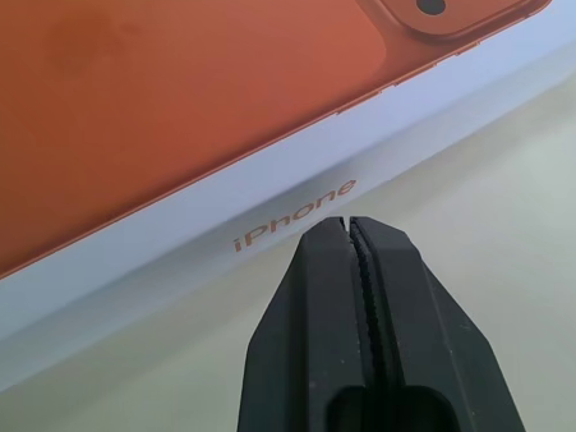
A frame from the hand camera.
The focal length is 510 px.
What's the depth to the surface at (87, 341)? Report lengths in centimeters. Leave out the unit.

10.3

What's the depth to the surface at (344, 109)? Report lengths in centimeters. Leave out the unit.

10.4

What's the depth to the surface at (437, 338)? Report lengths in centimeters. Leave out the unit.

6.3

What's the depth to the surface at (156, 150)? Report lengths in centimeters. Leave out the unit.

9.9

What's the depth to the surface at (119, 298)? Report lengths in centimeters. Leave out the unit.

9.4

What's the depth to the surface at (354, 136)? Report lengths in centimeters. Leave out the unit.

10.3

